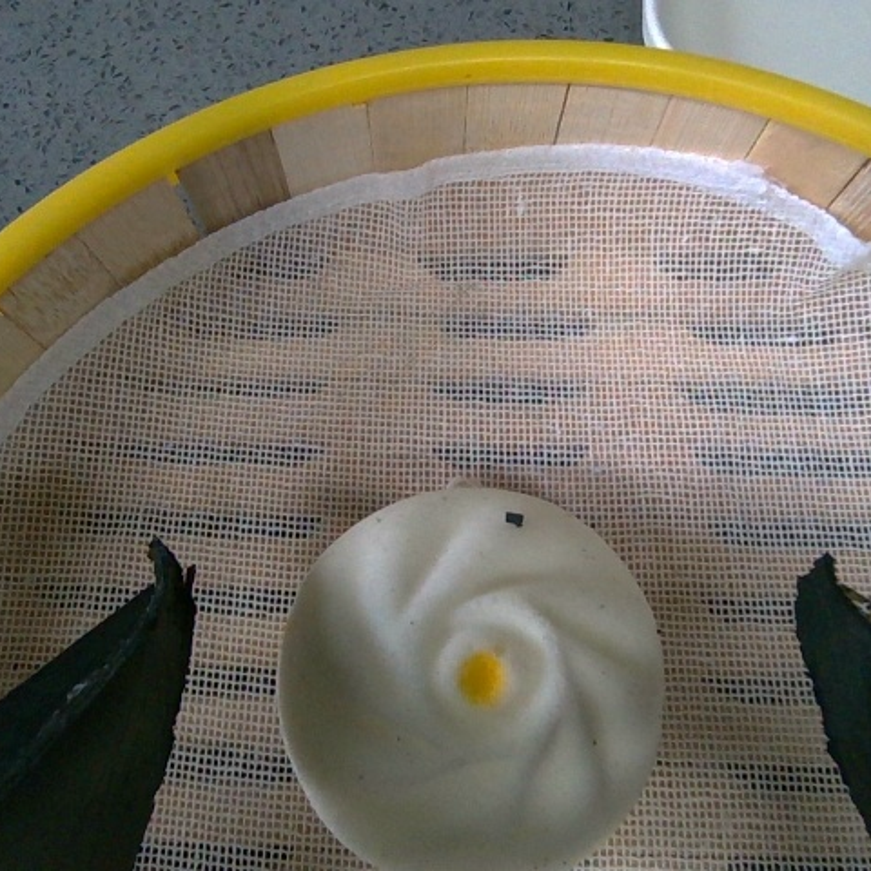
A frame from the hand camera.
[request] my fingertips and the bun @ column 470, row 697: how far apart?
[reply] About 1.7 cm from the bun @ column 470, row 697.
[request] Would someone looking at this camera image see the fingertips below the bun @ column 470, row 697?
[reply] No.
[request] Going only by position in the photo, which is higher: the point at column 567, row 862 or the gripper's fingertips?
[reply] In the photo, the gripper's fingertips appear higher than the point at column 567, row 862.
